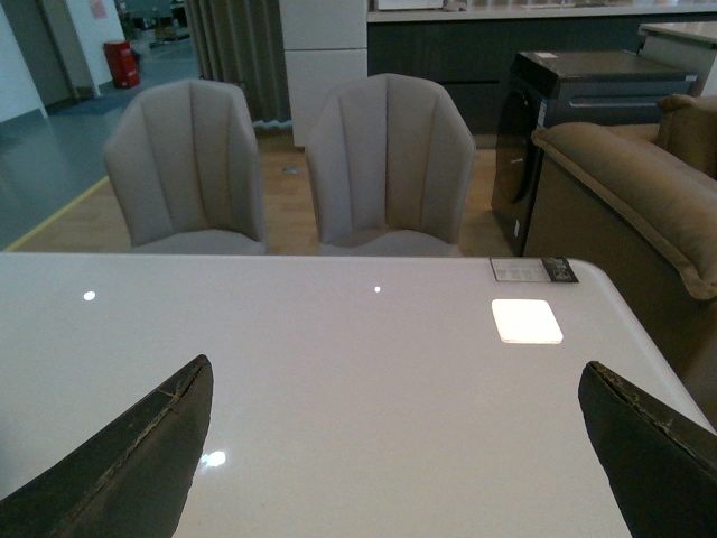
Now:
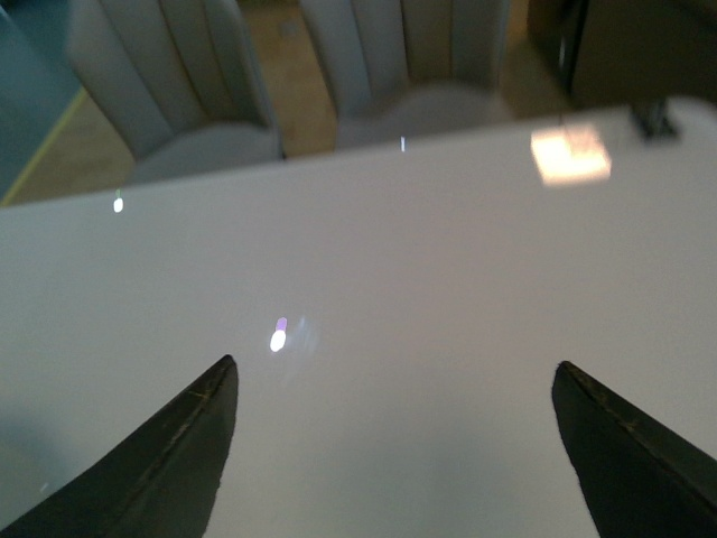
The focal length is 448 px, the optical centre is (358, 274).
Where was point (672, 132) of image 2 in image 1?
[570, 278]
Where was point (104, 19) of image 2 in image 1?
[145, 131]
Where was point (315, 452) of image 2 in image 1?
[245, 474]
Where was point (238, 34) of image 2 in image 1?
[251, 161]
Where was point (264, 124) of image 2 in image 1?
[256, 238]
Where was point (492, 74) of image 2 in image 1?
[452, 229]
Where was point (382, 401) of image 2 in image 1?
[312, 441]
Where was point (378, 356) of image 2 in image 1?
[316, 407]
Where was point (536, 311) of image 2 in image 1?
[451, 389]
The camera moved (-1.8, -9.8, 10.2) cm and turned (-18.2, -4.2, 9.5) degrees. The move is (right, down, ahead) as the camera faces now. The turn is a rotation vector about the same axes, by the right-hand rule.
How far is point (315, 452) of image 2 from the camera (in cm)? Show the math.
Same point in image 1: (245, 474)
Lens distortion: small
Corrected for the turn = (245, 474) rotated by (18.2, 4.2, -9.5) degrees = (307, 330)
Shift in y = 330 − 452 = -122 px
Pixels from centre = 330 − 274 = 56 px
Depth = (focal length × move down − pixels from centre × move ahead) / shift = (448 × (-9.8) − 56 × 10.2) / (-122) = (-4390.4 − 571.2) / (-122) = -4961.6 / (-122) = 40.7 cm
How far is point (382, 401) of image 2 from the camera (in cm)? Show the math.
Same point in image 1: (312, 441)
Lens distortion: small
Corrected for the turn = (312, 441) rotated by (18.2, 4.2, -9.5) degrees = (362, 294)
Shift in y = 294 − 401 = -107 px
Pixels from centre = 294 − 274 = 20 px
Depth = (focal length × move down − pixels from centre × move ahead) / shift = (448 × (-9.8) − 20 × 10.2) / (-107) = (-4390.4 − 204) / (-107) = -4594.4 / (-107) = 42.9 cm
